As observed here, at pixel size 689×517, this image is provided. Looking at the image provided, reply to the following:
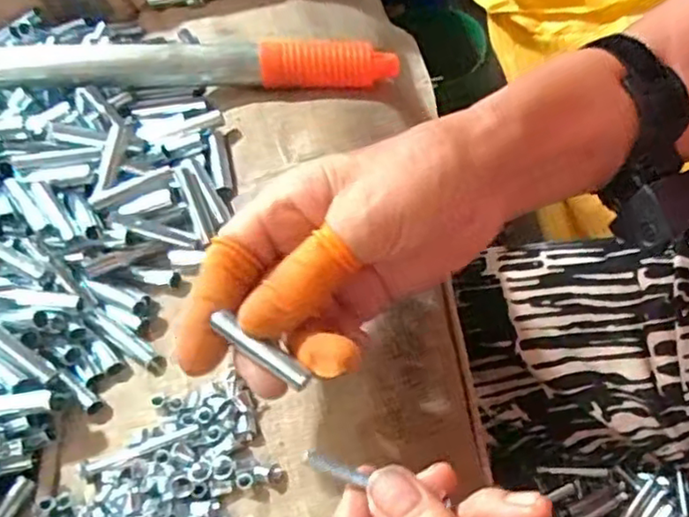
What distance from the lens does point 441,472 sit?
0.23 metres

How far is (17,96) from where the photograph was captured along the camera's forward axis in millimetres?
411

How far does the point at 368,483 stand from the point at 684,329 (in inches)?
11.04

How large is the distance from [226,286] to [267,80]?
0.20 metres

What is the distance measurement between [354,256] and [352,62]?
0.21 m

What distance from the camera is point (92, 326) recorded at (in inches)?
14.10

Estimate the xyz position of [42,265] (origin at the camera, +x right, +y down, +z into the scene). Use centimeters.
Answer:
(-14.6, 0.6, 35.3)

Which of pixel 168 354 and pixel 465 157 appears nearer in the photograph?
pixel 465 157

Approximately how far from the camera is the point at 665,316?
399 mm

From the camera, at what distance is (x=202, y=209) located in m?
0.39

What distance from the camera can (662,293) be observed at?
40.3 cm

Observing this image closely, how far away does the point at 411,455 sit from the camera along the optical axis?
0.962 ft

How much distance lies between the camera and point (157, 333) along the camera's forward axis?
361mm

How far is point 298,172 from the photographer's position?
281mm

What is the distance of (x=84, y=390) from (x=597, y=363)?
0.31m

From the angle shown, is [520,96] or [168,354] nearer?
[520,96]

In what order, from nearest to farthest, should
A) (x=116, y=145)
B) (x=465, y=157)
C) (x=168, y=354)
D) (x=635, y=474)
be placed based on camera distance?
(x=465, y=157), (x=168, y=354), (x=116, y=145), (x=635, y=474)

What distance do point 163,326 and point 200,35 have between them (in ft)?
0.79

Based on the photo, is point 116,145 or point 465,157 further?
point 116,145

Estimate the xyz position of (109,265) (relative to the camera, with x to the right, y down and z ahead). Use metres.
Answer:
(-0.120, 0.005, 0.370)

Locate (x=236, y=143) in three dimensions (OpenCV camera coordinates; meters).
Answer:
(-0.061, -0.069, 0.416)

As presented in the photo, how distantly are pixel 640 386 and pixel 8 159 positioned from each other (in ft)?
1.32

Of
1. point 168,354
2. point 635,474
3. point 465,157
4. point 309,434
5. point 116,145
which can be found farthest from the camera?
point 635,474
